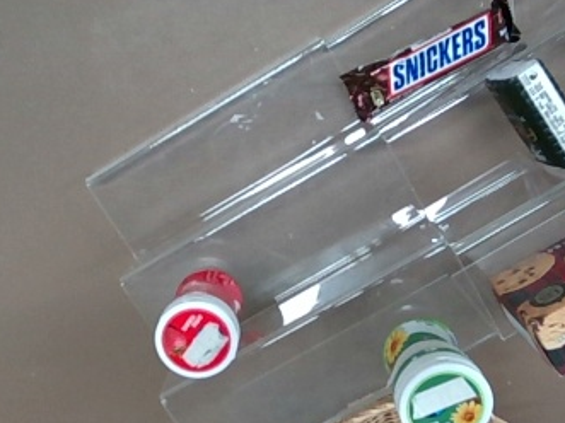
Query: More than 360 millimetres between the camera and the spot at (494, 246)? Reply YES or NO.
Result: YES.
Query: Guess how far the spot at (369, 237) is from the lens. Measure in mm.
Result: 570 millimetres.
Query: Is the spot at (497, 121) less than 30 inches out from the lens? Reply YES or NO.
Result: YES.
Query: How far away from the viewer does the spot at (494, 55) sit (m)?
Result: 0.503 metres.
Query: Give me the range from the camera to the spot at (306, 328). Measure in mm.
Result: 503 millimetres.
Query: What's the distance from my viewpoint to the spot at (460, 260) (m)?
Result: 0.452 metres.
